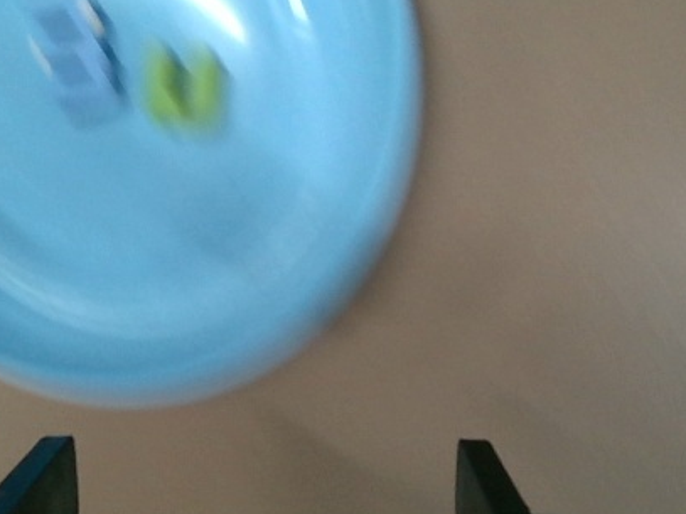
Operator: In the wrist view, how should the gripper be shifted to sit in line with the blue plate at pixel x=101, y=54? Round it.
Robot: The horizontal and vertical correction to target the blue plate is 2 inches left and 5 inches up.
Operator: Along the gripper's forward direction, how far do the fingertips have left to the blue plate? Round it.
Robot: The axial distance from the jaws to the blue plate is 2 inches.
